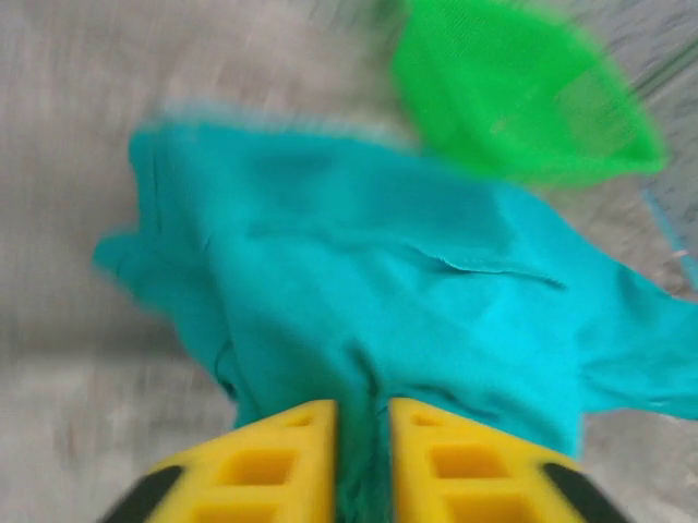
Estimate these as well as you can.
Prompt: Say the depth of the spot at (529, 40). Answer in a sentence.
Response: The camera is separated from the spot at (529, 40) by 616 mm.

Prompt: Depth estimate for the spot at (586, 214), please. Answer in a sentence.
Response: The distance from the camera to the spot at (586, 214) comes out to 601 mm.

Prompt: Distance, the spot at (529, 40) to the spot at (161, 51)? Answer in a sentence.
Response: The distance of the spot at (529, 40) from the spot at (161, 51) is about 506 mm.

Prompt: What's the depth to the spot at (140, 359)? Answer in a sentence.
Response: Seen from the camera, the spot at (140, 359) lies at a depth of 263 mm.

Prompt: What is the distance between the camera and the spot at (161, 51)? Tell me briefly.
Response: The depth of the spot at (161, 51) is 380 mm.

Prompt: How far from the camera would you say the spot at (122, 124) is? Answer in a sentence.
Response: From where the picture was taken, the spot at (122, 124) is about 329 mm away.

